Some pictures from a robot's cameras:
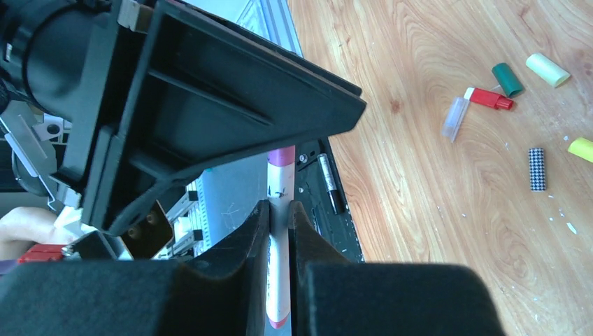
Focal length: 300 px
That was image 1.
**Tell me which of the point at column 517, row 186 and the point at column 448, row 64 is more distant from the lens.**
The point at column 448, row 64

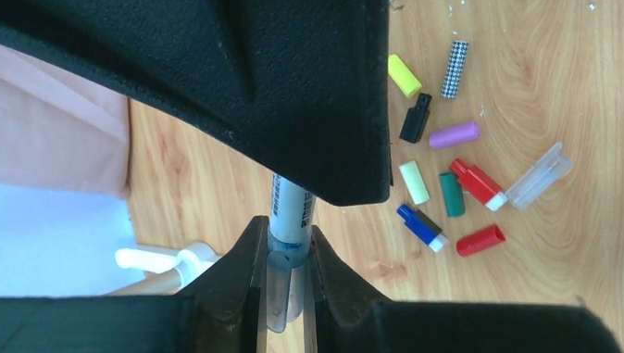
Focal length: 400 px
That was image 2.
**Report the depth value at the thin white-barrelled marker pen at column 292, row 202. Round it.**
4in

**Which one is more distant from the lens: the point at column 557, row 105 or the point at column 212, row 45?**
The point at column 557, row 105

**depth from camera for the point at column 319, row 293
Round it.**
3in

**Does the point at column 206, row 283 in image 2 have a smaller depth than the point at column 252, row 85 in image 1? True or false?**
True

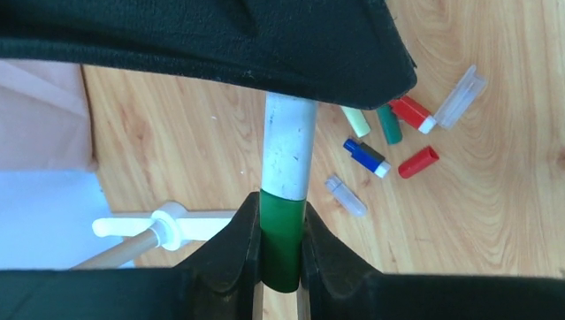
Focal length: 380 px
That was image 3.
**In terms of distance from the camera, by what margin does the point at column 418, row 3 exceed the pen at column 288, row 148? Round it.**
6in

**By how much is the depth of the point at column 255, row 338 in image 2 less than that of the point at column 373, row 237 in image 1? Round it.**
12in

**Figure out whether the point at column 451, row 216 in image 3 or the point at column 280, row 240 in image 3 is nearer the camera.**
The point at column 280, row 240 in image 3

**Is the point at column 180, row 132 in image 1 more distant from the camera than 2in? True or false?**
True

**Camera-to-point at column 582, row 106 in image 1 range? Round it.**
9in

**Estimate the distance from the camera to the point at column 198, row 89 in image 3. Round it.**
16in

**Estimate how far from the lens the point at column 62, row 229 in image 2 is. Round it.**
21in

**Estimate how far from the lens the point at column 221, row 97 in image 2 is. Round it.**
3in

